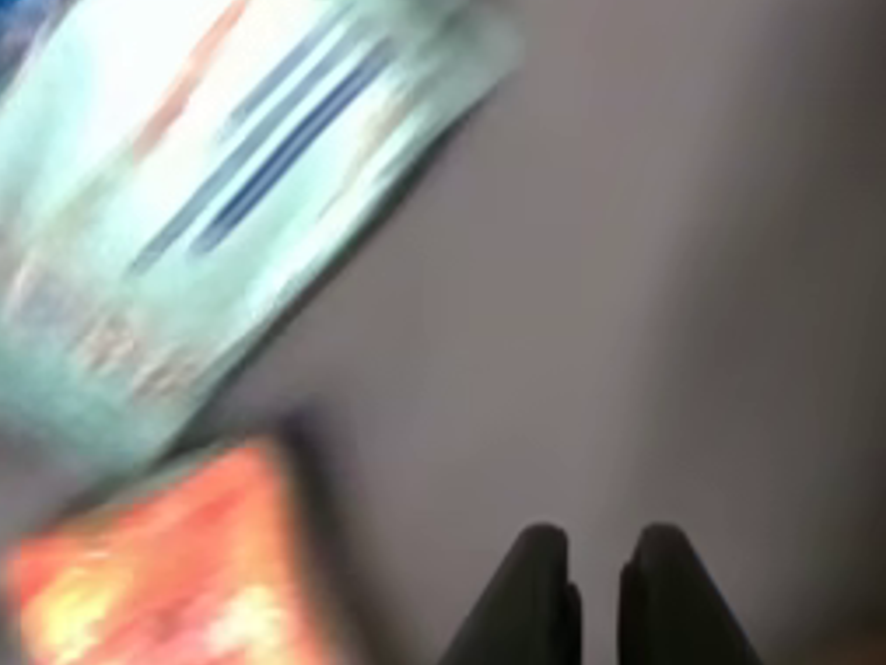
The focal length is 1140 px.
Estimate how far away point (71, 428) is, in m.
0.234
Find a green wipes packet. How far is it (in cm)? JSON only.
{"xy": [155, 183], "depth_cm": 22.3}
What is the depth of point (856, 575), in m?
0.280
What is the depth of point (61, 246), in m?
0.217
